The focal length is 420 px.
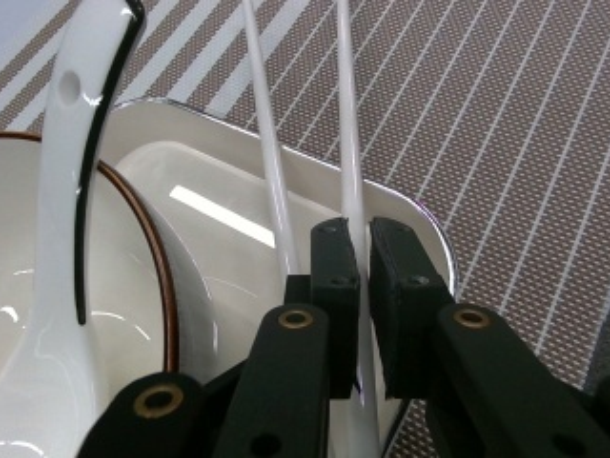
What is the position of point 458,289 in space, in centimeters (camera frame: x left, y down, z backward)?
(-4.8, 1.9, -12.9)

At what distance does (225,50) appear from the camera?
19.4cm

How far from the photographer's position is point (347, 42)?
0.170 meters

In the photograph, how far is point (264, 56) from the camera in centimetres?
18.7

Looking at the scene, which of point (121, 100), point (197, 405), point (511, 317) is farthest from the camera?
point (121, 100)

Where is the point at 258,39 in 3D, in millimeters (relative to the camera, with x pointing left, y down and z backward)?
(21, -87, -191)

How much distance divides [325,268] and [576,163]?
0.361 ft

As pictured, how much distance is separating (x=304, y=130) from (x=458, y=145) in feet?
0.196

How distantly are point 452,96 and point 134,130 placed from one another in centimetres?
12.8

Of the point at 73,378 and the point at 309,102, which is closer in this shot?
the point at 73,378

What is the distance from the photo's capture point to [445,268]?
0.111 m

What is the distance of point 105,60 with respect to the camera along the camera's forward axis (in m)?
0.077

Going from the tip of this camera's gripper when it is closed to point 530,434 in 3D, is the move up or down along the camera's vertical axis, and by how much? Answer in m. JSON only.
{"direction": "down", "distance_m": 0.018}

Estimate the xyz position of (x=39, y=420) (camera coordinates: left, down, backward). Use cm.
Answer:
(6.7, 4.8, -10.7)

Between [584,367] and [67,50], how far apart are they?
0.148 metres

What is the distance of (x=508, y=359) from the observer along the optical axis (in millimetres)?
59

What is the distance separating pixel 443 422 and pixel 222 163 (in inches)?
4.90

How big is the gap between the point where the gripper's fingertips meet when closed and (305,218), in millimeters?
35

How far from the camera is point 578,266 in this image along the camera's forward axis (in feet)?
0.405

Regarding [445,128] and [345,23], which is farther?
[345,23]

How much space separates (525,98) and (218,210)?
122mm

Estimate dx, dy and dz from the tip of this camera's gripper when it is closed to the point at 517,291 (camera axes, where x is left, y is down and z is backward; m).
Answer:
(-0.051, 0.013, -0.013)

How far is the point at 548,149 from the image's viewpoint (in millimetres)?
141

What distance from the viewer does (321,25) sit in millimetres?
188

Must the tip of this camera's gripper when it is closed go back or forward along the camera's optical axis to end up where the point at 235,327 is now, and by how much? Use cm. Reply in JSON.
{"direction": "forward", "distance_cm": 2.5}

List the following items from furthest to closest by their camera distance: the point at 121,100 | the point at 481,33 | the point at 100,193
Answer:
the point at 121,100
the point at 481,33
the point at 100,193
